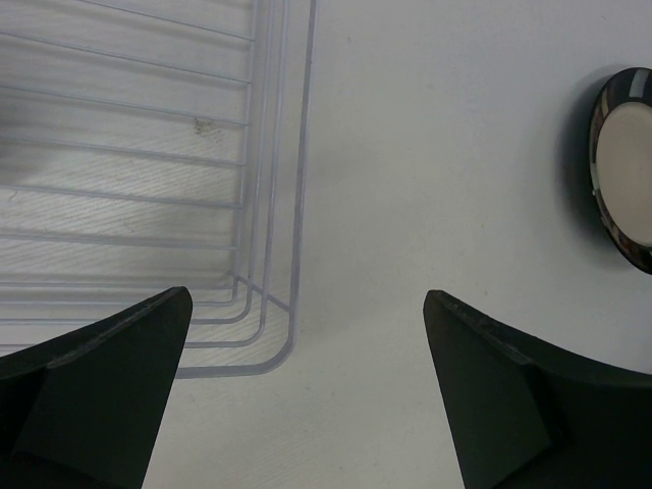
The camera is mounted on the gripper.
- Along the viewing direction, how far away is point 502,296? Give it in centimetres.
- 41 cm, roughly.
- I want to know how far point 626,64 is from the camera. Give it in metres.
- Roughly 0.43 m.
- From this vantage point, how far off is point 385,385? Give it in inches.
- It's 15 in away.
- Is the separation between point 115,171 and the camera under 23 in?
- yes
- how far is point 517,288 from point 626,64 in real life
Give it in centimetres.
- Looks like 28 cm.
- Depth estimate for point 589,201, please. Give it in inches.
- Maybe 17 in.
